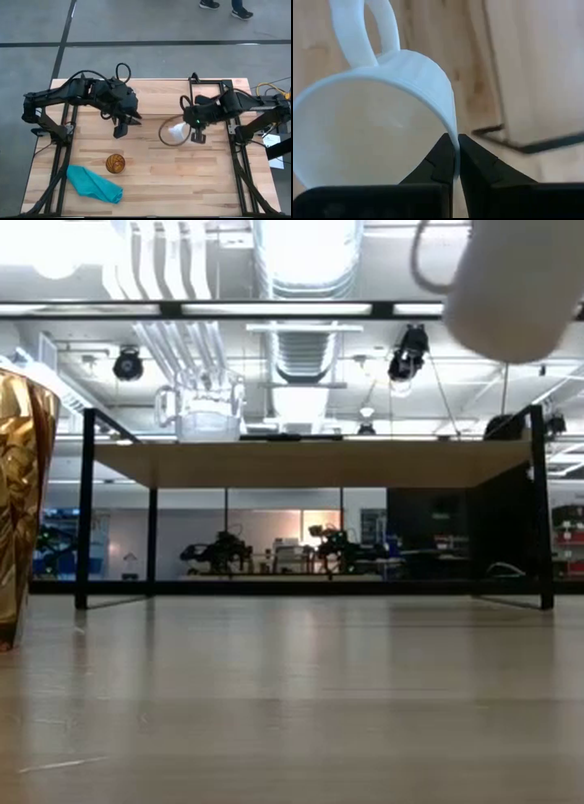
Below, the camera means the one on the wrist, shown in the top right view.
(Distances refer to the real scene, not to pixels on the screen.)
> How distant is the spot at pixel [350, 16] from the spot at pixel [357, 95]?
53 mm
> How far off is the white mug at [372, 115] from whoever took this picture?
141 mm
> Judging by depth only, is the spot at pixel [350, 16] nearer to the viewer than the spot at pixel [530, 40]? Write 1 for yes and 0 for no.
1
